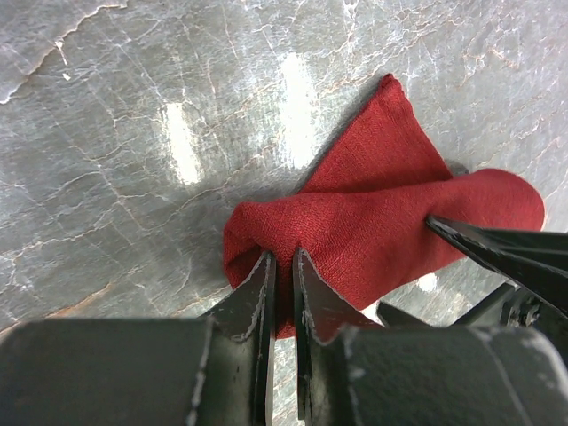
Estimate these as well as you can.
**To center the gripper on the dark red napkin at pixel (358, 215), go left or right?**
Right.

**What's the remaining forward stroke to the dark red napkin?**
About 2.9 cm.

